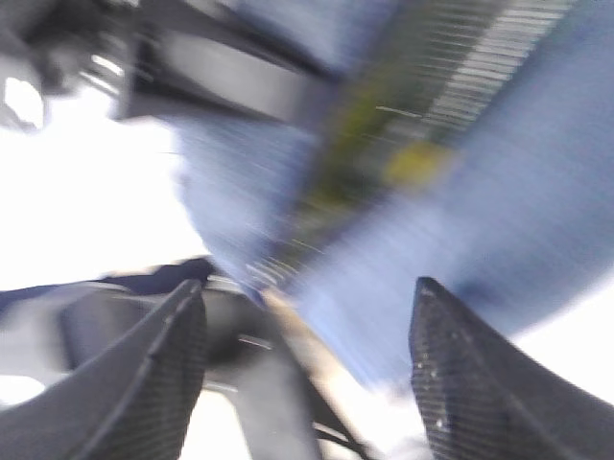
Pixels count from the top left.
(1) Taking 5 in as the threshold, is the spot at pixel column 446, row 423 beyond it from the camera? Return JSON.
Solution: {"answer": false}
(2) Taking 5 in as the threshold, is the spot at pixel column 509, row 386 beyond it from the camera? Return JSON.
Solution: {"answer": false}
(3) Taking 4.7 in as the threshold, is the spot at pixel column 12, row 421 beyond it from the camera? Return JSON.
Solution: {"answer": false}
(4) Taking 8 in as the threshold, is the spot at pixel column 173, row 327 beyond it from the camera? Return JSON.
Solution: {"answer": false}
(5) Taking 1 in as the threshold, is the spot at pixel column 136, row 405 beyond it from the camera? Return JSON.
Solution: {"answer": true}
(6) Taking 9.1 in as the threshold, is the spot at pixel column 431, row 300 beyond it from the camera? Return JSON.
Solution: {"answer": false}
